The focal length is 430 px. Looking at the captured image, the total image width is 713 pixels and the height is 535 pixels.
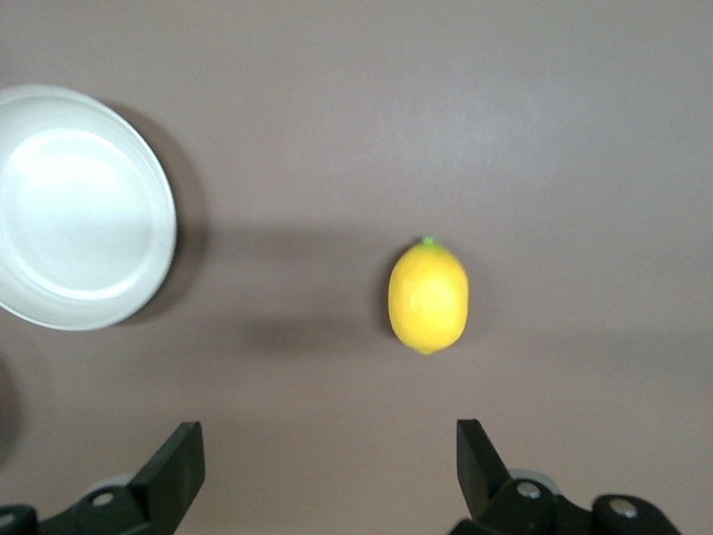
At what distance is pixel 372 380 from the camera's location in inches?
15.50

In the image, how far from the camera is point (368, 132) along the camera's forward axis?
352 millimetres

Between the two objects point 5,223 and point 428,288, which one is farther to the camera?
point 5,223

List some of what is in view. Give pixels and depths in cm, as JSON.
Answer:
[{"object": "beige-pink plate", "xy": [79, 212], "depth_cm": 37.2}]

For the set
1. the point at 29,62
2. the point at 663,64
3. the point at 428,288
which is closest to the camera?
the point at 428,288

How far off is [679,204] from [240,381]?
0.409 m

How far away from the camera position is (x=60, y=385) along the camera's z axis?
0.411 m

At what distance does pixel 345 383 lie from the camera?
396mm

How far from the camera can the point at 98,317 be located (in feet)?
1.231

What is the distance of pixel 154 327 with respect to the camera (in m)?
0.394

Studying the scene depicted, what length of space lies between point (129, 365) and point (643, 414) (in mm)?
475

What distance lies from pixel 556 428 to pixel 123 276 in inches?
16.32

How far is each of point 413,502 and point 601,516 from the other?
0.364m

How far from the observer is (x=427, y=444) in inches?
15.86

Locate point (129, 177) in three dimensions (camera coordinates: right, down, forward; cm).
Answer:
(-19.5, -7.8, 36.3)

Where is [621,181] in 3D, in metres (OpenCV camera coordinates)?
(0.214, -0.072, 0.349)

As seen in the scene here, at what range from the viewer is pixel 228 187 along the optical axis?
367 millimetres

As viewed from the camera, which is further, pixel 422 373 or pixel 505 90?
pixel 422 373
